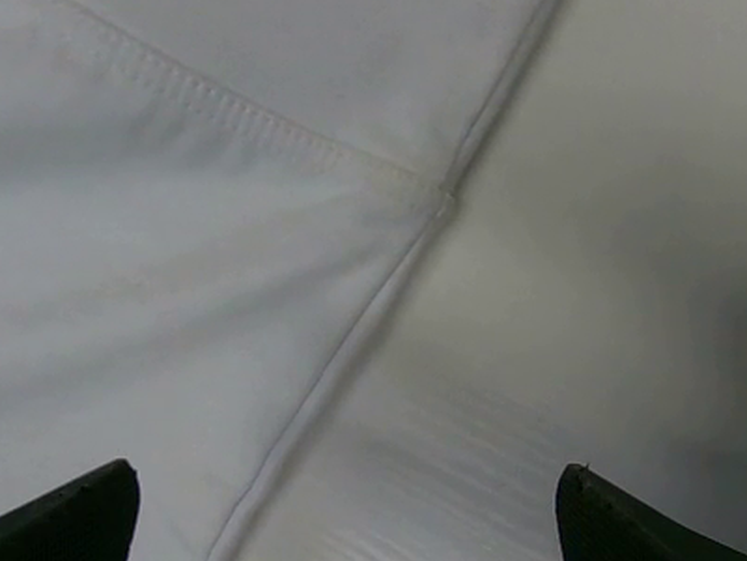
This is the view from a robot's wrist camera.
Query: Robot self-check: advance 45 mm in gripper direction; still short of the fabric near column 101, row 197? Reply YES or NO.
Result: YES
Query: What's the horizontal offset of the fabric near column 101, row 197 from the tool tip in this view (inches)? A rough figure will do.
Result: 3 left
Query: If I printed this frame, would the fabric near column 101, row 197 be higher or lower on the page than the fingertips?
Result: higher
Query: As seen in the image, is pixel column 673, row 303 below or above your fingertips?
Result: above
